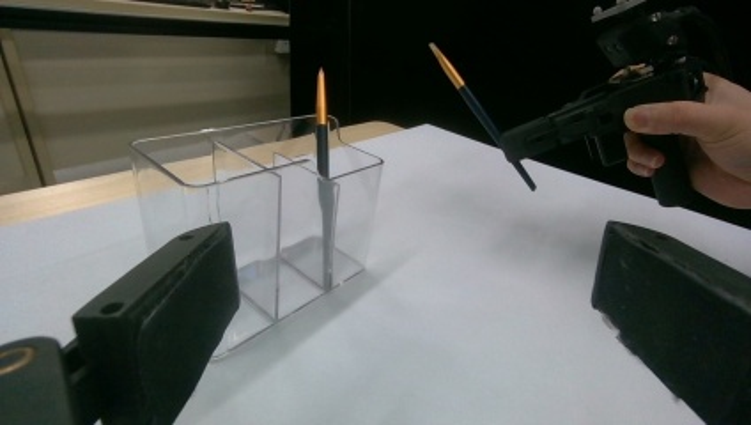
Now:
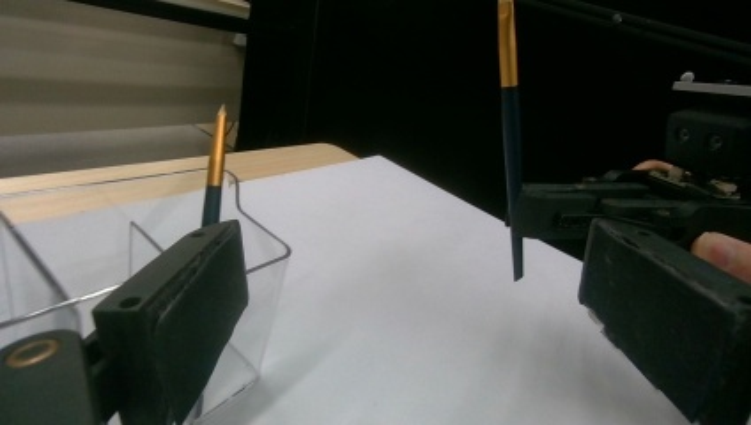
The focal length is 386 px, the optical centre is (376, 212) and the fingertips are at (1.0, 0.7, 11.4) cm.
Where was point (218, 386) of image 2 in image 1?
[338, 272]
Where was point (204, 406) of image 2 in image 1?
[332, 282]
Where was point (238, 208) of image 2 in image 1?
[339, 140]
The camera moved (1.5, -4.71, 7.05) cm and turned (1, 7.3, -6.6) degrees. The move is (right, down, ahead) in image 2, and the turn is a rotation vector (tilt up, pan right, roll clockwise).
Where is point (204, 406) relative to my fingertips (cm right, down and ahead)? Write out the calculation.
In image 1: (332, 282)
Lens distortion: small
With the camera's turn undone = (332, 282) rotated by (-1, -7.3, 6.6) degrees = (273, 282)
Parallax in y = 282 - 406 = -124 px
Pixels from centre = 282 - 212 = 70 px
Depth = (focal length * move down - pixels from centre * move ahead) / parallax = (386 * (-4.71) - 70 * 7.05) / (-124) = (-1818.06 - 493.5) / (-124) = -2311.56 / (-124) = 18.6 cm
Right of the camera = (x - centre x) * depth / focal length = (204 - 376) * 18.6 / 386 = -8.3 cm
Down from the camera = (y - centre y) * depth / focal length = (406 - 212) * 18.6 / 386 = 9.3 cm
From the fingertips = (right, down, depth) - fingertips = (-8.3, 9.3, 18.6) - (1.0, 0.7, 11.4) = (-9.3, 8.6, 7.2) cm
Would the fingertips close on that exact spot? no
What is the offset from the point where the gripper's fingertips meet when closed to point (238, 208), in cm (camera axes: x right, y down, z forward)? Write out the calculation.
In image 1: (339, 140)
Lens distortion: small
With the camera's turn undone = (339, 140) rotated by (-1, -7.3, 6.6) degrees = (297, 139)
Parallax in y = 139 - 208 = -69 px
Pixels from centre = 139 - 212 = -73 px
Depth = (focal length * move down - pixels from centre * move ahead) / parallax = (386 * (-4.71) - (-73) * 7.05) / (-69) = (-1818.06 - (-514.65)) / (-69) = -1303.41 / (-69) = 18.9 cm
Right of the camera = (x - centre x) * depth / focal length = (238 - 376) * 18.9 / 386 = -6.8 cm
Down from the camera = (y - centre y) * depth / focal length = (208 - 212) * 18.9 / 386 = -0.2 cm
From the fingertips = (right, down, depth) - fingertips = (-6.8, -0.2, 18.9) - (1.0, 0.7, 11.4) = (-7.8, -0.9, 7.5) cm
Would the fingertips close on that exact spot? no
